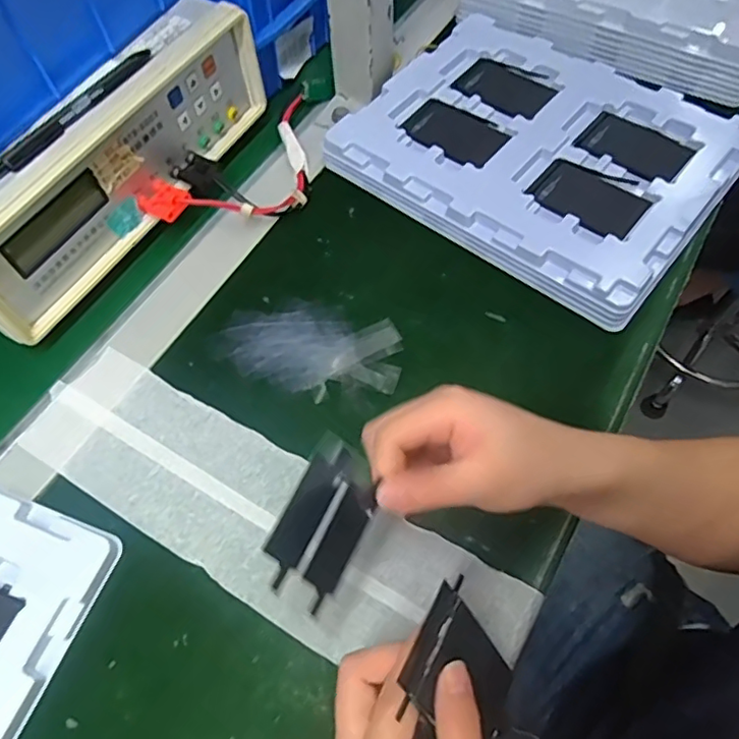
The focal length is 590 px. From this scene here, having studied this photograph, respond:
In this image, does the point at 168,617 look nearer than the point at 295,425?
Yes

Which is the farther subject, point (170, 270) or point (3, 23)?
point (170, 270)

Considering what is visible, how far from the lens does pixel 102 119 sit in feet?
1.31

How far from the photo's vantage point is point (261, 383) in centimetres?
41.1

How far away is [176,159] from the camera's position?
1.546 feet

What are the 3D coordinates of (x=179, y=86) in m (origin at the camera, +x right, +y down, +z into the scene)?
(-0.140, -0.208, 0.442)

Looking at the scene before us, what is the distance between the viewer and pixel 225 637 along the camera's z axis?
0.33 m

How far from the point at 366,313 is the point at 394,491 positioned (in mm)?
190

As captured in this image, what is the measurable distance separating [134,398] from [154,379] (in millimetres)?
19

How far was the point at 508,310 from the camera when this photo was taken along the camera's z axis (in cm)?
43.2

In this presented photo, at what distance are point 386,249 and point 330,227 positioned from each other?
4.9 centimetres

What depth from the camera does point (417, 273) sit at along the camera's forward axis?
1.496 feet

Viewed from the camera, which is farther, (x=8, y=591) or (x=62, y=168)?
(x=62, y=168)

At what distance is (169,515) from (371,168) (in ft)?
1.00

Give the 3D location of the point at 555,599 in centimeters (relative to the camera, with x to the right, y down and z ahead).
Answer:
(17.5, 21.6, 54.4)

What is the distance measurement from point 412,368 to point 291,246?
0.470ft

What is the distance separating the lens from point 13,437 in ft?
1.30

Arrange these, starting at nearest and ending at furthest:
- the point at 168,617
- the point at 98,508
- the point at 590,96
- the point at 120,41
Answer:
the point at 168,617
the point at 98,508
the point at 120,41
the point at 590,96

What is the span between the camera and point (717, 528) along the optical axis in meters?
0.34

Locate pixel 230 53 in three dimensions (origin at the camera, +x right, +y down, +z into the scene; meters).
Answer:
(-0.108, -0.245, 0.468)

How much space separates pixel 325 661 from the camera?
1.054 feet

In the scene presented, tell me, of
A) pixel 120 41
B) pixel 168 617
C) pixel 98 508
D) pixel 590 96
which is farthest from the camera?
pixel 590 96

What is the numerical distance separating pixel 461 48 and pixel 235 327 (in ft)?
1.08
